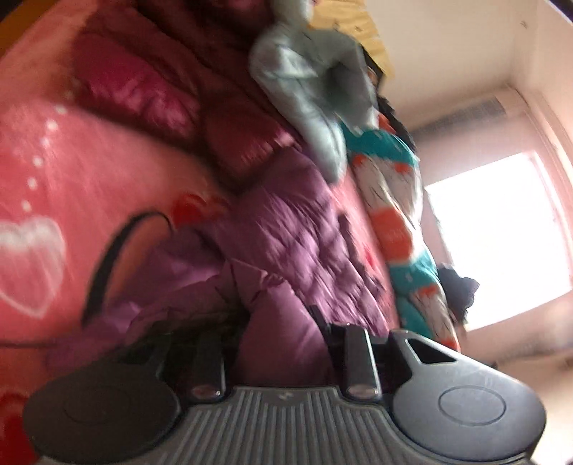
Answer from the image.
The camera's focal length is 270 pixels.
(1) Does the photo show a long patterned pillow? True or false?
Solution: true
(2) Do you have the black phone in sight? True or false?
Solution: false
